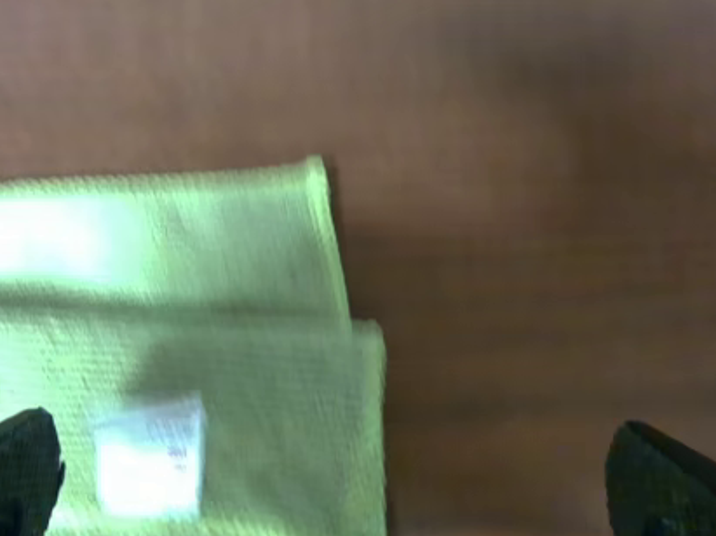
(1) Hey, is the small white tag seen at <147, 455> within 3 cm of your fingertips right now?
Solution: no
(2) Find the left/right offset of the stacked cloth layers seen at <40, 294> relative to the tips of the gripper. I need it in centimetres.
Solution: 8 cm to the left
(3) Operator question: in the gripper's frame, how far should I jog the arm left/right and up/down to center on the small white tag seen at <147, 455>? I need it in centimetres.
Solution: 4 cm to the left; 3 cm down
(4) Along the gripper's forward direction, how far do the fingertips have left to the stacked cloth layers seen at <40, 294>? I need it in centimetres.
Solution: 6 cm
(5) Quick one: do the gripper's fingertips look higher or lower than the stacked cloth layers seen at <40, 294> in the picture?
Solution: lower
